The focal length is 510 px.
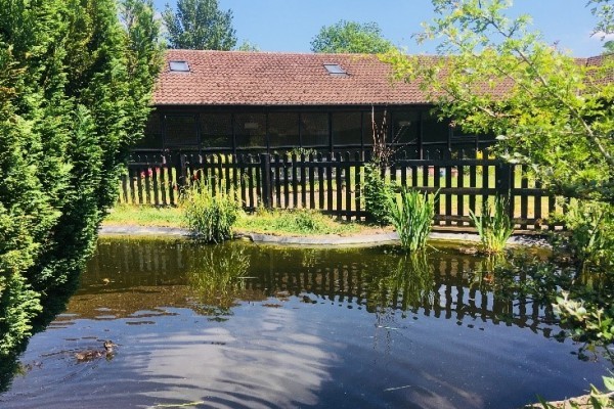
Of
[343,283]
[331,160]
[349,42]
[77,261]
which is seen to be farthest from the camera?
[349,42]

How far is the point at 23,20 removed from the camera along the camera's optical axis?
9.34 ft

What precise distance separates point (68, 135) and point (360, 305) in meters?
3.26

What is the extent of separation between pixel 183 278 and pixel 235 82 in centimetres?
1461

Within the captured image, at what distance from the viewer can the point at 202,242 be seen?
8570mm

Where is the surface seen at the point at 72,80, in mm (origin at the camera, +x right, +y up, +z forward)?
(-1692, 896, 3664)

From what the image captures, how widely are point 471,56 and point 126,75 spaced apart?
269 centimetres

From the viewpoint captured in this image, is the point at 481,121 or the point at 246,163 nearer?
the point at 481,121

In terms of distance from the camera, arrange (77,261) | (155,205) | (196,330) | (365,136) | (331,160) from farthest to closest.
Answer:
(365,136) > (155,205) > (331,160) > (196,330) > (77,261)

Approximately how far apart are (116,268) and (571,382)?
5788mm

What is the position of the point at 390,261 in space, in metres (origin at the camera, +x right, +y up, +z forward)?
(1.15, -0.78, 7.00)

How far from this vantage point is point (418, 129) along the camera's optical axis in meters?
21.4

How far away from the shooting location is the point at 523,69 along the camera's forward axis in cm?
254

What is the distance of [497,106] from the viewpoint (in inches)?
119

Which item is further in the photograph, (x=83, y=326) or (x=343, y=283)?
(x=343, y=283)

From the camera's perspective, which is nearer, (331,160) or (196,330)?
(196,330)

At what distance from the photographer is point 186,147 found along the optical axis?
19.7 m

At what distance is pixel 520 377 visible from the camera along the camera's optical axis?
3.63m

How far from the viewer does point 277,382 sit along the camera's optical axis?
3.62 metres

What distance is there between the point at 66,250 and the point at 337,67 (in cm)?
2030

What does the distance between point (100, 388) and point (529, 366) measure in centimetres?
311

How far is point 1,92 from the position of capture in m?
2.57

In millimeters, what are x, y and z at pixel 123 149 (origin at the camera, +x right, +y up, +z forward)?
(-1530, 456, 4234)
